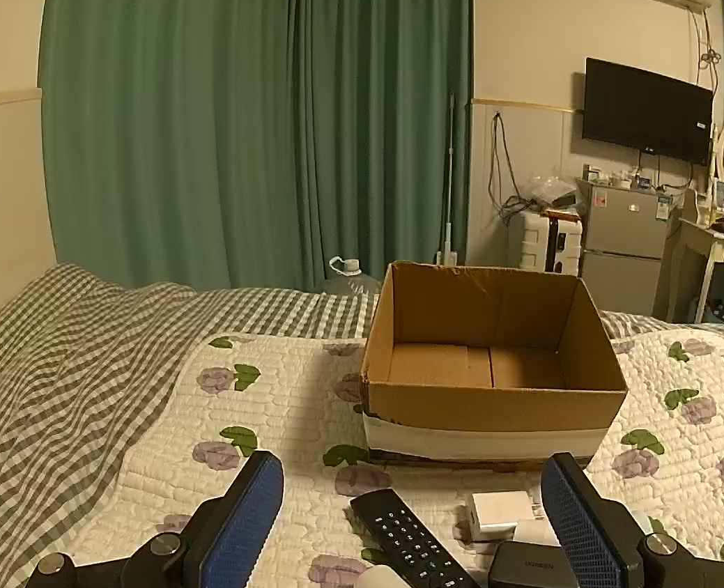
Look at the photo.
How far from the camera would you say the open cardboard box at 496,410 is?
0.305 meters, roughly.
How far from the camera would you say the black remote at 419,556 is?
0.268 meters, roughly.
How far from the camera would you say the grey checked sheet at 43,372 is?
0.468 meters, roughly.
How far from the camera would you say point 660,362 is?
0.446 meters, roughly.
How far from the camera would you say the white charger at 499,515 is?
0.300 meters, roughly.
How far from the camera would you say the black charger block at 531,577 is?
0.219 meters, roughly.
